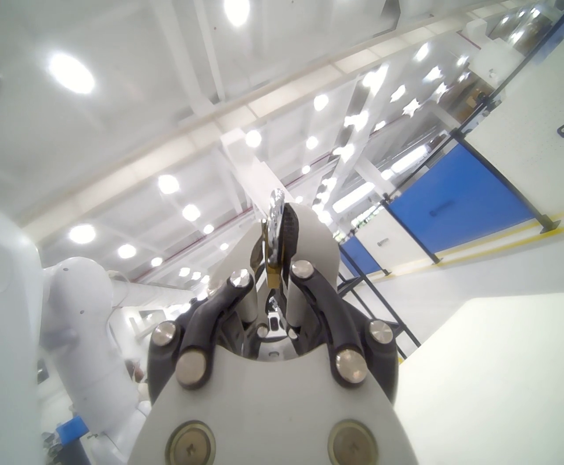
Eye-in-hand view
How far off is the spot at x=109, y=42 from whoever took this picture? 77.6in.
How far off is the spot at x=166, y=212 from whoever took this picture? 157.5in.
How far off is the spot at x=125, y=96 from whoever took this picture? 97.0in.
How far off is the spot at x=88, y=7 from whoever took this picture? 65.2in.
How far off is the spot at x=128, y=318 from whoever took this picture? 187.9in.
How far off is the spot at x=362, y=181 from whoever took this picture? 245.9in.
